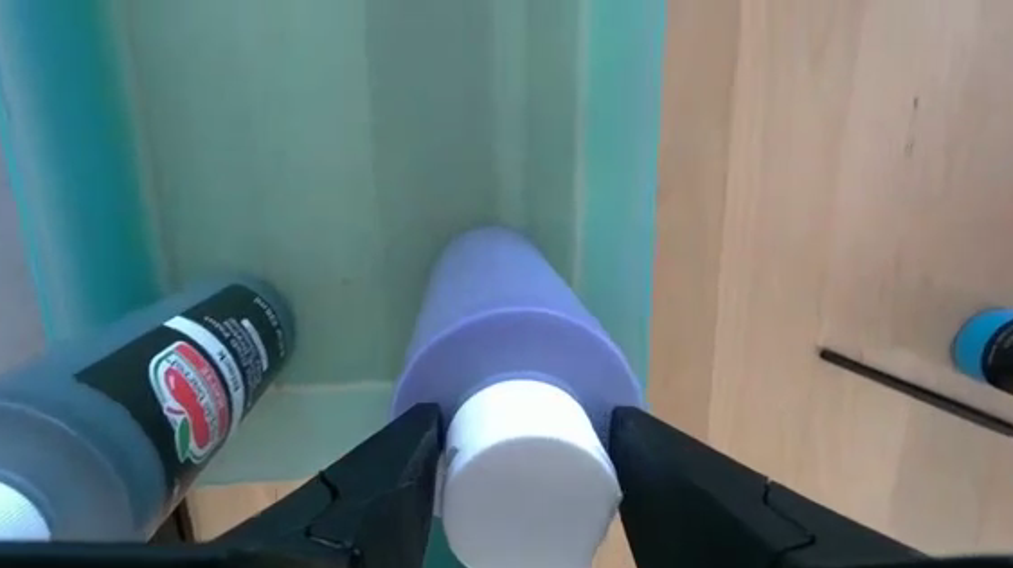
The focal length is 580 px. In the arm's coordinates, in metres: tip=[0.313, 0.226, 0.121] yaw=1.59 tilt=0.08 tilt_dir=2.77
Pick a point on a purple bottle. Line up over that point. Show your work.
Purple bottle: pixel (517, 362)
Where the gripper would land: (521, 430)
Gap right in the picture ≈ -0.001 m
Gap up in the picture ≈ 0.014 m
Picture right, in the arm's axes = (cos(yaw), sin(yaw)) = (cos(1.59), sin(1.59)) = (-0.019, 1.000)
Picture up, in the arm's axes = (-sin(yaw), cos(yaw)) = (-1.000, -0.019)
Move = gap right × picture right + gap up × picture up = -0.001 × (-0.019, 1.000) + 0.014 × (-1.000, -0.019) = (-0.014, -0.001) m
Goal = tip + move = (0.313, 0.226) + (-0.014, -0.001) = (0.299, 0.225) m
Distance to move = √((-0.014)² + (-0.001)²) = 0.014 m
Already lined up (within 0.02 m)? 0.014 < 0.02, so yes
